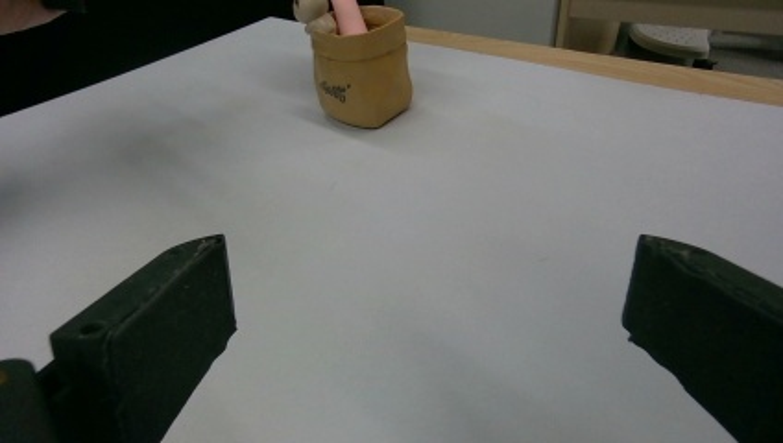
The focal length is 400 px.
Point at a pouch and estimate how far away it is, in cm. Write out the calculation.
Pixel: (362, 78)
Edges: (314, 74), (408, 62)
Apparent size = √((408 − 314)² + (74 − 62)²) = 95 px
Real size ≈ 7.6 cm
Distance from the camera = focal length × real size / apparent size = 400 × 7.6 / 95 = 32.0 cm
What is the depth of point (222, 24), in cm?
77.1
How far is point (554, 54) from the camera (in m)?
0.433
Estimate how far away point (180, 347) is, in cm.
7.0
